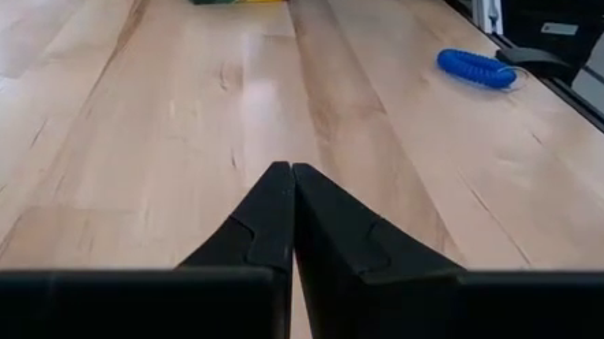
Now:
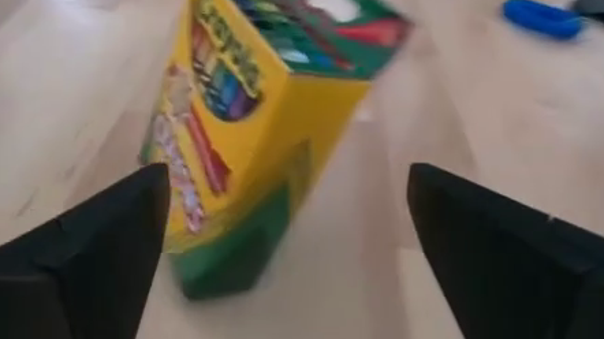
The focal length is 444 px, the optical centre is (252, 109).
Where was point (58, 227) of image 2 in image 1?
on the gripper
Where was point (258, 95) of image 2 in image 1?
moved
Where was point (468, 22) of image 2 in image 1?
[408, 75]
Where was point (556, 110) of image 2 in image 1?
[514, 162]
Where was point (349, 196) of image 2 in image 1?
hidden
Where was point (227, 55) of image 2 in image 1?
moved
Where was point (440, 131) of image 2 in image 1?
[406, 197]
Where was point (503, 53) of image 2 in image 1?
[449, 105]
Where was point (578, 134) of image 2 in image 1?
[541, 187]
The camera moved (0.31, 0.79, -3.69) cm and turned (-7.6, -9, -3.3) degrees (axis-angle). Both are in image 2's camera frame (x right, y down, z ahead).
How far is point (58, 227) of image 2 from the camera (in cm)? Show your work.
Same point in image 1: it moves with the camera, so can't triangulate
Depth ~ 7.3 cm
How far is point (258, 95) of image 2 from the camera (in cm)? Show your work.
Same point in image 1: it moved, so can't triangulate
Depth ~ 11.4 cm
